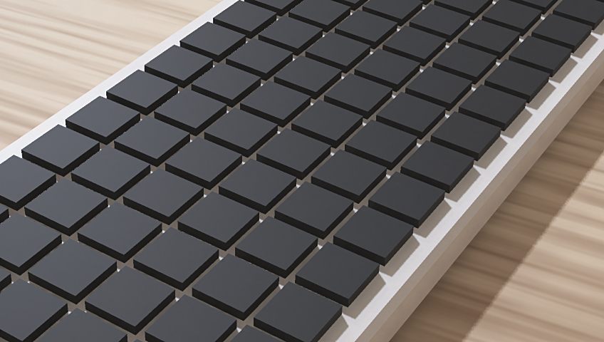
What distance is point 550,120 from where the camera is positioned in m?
0.37

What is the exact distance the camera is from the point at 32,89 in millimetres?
397

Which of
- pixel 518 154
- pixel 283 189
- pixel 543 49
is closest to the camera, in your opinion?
pixel 283 189

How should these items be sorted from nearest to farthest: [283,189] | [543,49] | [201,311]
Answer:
[201,311] → [283,189] → [543,49]

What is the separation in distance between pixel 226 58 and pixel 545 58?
0.11 m

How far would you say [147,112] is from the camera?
0.36m

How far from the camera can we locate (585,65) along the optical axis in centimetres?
39.5

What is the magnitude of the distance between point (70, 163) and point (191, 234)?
4.6 cm

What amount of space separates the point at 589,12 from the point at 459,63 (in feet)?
0.21

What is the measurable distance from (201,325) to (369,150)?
8.7cm

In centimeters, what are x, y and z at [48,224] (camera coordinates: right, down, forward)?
(-6.9, 1.5, 31.8)

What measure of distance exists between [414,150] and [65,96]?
12.2 cm

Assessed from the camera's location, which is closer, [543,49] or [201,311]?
[201,311]

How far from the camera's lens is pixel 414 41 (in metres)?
0.40

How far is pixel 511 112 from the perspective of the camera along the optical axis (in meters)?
0.36

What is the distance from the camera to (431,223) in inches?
12.79

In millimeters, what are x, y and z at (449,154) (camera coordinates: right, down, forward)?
(44, -5, 346)

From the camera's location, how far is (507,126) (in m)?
0.36

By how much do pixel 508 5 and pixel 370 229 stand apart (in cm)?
13.9

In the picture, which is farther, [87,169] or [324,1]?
[324,1]

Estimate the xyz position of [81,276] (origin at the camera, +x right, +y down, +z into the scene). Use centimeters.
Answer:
(-5.6, 2.7, 29.8)

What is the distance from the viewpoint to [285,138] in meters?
0.35
